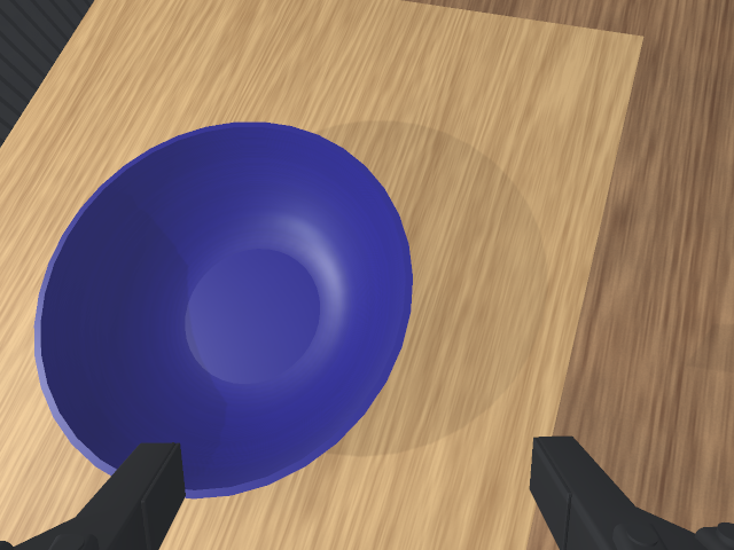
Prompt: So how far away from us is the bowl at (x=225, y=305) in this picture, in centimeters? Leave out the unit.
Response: 26.4

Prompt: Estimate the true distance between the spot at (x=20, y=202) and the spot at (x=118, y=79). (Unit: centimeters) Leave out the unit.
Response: 9.9

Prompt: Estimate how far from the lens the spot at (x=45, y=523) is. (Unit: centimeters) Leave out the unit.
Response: 24.3

